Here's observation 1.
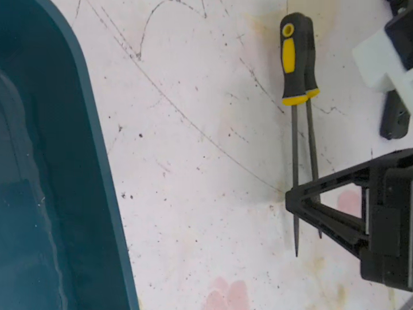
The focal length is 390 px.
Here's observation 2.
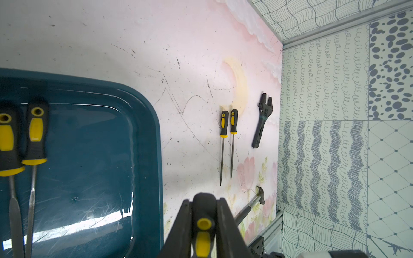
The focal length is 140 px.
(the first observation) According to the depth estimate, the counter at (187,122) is 12.1 in from the camera.
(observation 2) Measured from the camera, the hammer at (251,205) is 18.2 in away.
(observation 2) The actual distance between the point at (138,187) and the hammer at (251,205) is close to 15.0 in.
